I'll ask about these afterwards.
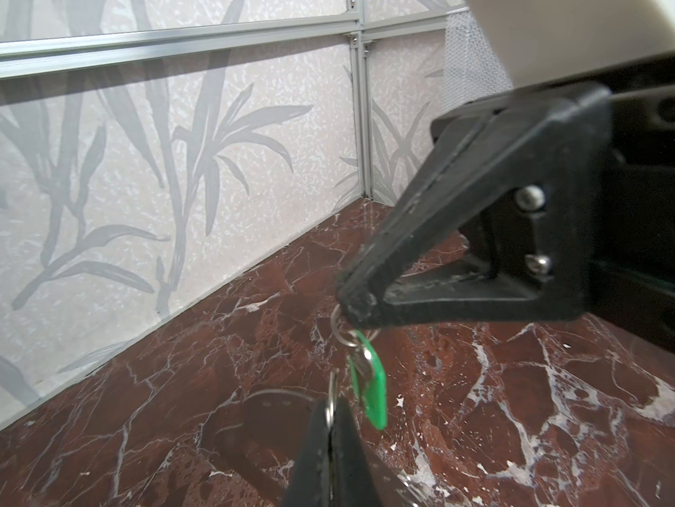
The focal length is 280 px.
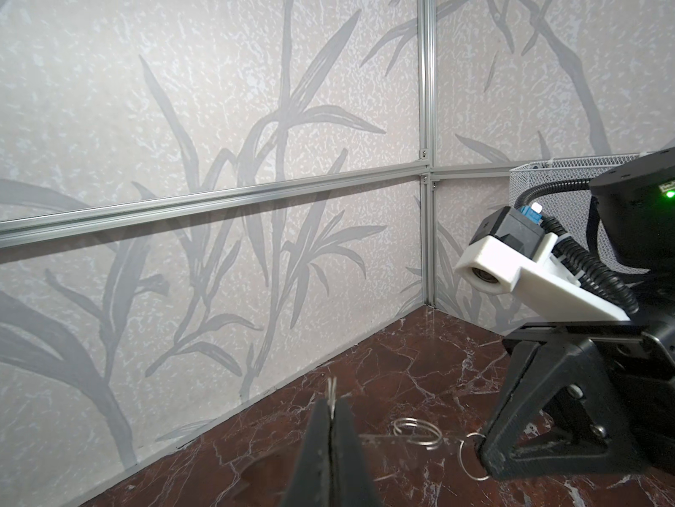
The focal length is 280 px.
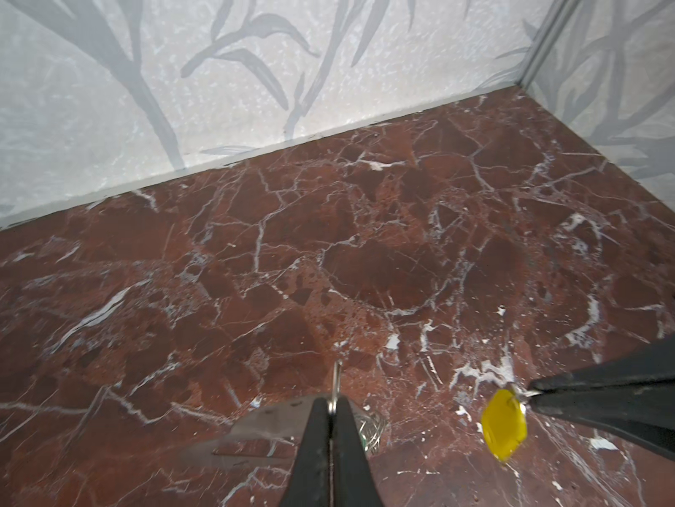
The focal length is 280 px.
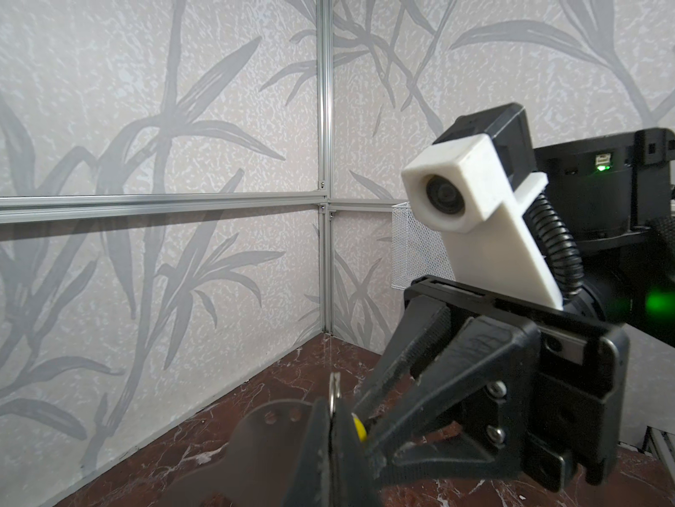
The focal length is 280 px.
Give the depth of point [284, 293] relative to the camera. 786 millimetres.
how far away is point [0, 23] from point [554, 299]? 613 millimetres.
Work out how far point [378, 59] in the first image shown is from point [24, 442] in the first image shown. 892 millimetres.
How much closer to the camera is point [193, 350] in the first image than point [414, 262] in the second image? 428 millimetres.
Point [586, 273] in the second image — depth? 178 millimetres.
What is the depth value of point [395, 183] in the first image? 808 millimetres.
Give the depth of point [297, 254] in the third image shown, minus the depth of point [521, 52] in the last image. -139 millimetres.
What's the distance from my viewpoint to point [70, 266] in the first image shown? 423 millimetres.
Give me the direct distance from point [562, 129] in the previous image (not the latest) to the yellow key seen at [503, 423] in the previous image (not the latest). 672 millimetres.
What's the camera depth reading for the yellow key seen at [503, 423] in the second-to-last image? 151 millimetres.
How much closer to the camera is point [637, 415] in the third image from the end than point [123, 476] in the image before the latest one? 120 millimetres.
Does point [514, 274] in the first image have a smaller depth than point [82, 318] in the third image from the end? Yes.
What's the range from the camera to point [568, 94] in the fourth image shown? 523 millimetres.
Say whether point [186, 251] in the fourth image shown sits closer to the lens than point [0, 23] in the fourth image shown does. No.
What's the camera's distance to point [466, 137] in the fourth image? 113 millimetres.
